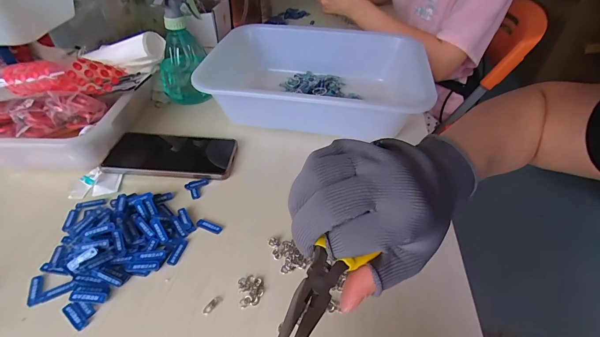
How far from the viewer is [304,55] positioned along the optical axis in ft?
2.077

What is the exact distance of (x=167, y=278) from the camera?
0.301 meters

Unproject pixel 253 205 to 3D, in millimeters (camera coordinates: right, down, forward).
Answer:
(-54, 43, 361)

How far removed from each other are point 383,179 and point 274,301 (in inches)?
6.87

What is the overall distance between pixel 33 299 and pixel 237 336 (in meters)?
0.188

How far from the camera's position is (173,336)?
0.862 feet

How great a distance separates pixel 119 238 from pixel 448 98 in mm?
858

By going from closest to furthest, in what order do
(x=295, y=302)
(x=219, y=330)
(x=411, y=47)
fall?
(x=295, y=302) < (x=219, y=330) < (x=411, y=47)

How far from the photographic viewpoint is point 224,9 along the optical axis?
728 millimetres

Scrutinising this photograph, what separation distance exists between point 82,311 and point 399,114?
38.7 cm

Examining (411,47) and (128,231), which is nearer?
(128,231)

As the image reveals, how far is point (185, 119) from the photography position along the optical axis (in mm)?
518

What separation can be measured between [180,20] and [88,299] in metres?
0.388

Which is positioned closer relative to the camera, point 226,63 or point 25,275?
point 25,275

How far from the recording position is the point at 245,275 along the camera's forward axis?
0.302 metres

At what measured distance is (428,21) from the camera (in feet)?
2.543

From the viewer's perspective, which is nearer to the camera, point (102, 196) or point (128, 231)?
point (128, 231)

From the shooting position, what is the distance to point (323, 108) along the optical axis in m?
0.402

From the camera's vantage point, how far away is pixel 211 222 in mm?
349

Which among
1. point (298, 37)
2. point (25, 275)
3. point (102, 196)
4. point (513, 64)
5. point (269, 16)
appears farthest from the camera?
point (269, 16)

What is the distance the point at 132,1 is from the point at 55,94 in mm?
278

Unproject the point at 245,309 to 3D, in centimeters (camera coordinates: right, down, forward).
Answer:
(-4.9, 12.6, 27.9)

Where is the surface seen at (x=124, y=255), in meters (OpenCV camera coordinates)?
(-0.174, 0.086, 0.308)
